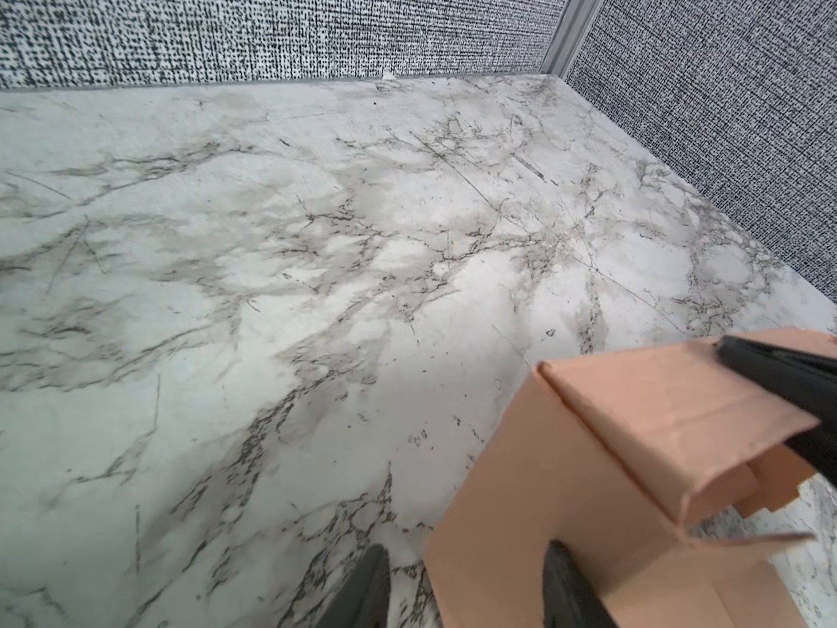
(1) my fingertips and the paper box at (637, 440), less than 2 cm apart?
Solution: No.
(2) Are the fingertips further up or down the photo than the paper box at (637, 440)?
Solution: Down.
